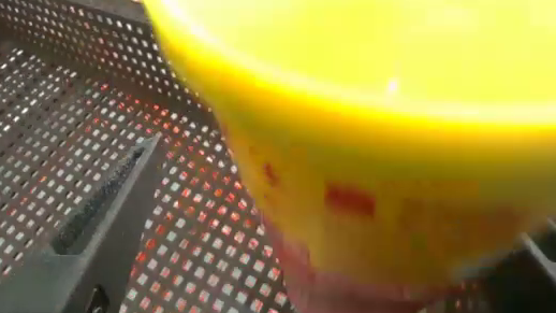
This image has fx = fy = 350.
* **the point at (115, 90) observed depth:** 33.5 centimeters
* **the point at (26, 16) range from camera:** 31.6 centimeters
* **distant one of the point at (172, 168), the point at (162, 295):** the point at (172, 168)
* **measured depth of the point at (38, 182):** 29.0 centimeters
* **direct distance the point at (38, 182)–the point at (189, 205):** 13.6 centimeters
